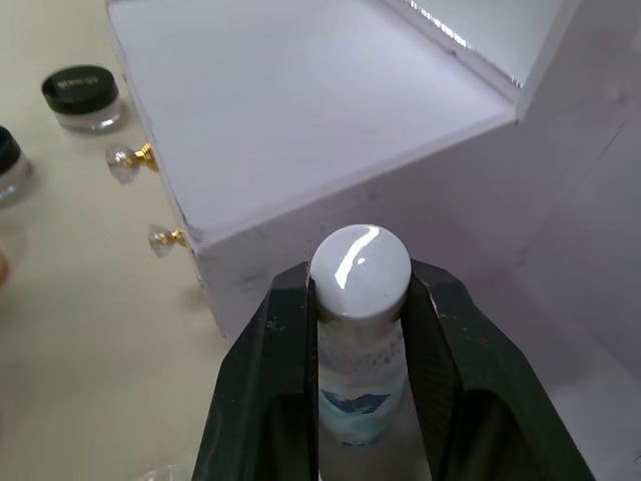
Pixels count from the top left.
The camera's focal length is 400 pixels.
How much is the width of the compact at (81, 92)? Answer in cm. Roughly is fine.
5 centimeters
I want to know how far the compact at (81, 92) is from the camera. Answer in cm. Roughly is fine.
29 centimeters
